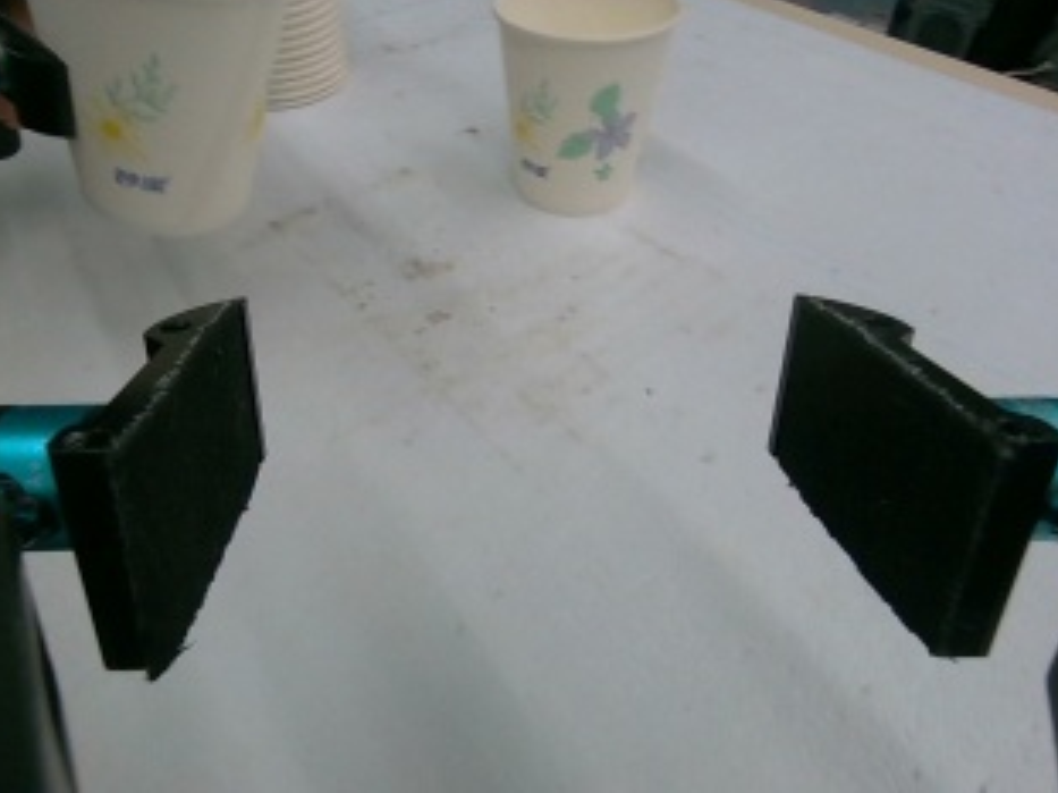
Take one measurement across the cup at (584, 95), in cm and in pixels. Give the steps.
Real span ≈ 5.7 cm
Endpoints: (508, 95), (654, 95)
Span in the image = 654 - 508 = 146 px
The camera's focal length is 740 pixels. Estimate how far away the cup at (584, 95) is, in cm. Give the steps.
Distance from the camera = focal length · real span / span in the image = 740 · 5.7 / 146 = 28.9 cm
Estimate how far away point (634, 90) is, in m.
0.284
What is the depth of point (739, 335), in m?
0.269
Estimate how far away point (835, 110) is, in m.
0.384
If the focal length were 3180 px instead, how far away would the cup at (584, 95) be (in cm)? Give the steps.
Distance from the camera = focal length · real span / span in the image = 3180 · 5.7 / 146 = 124.2 cm
